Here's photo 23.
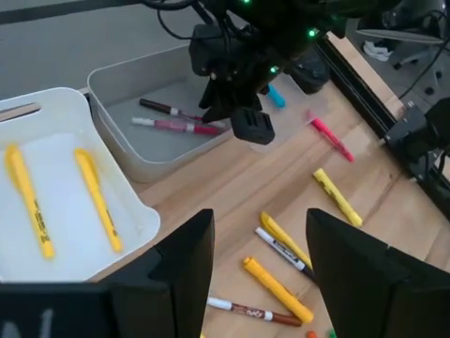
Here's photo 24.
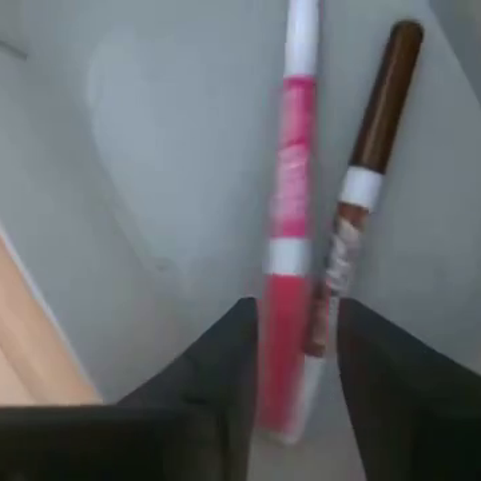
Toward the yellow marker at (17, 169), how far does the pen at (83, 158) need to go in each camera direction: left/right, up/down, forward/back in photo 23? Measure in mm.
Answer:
57 to the left, 14 down and 36 back
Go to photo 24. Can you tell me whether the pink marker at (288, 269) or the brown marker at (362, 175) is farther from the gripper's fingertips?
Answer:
brown marker
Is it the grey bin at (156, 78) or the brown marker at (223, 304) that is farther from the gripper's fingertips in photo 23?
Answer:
grey bin
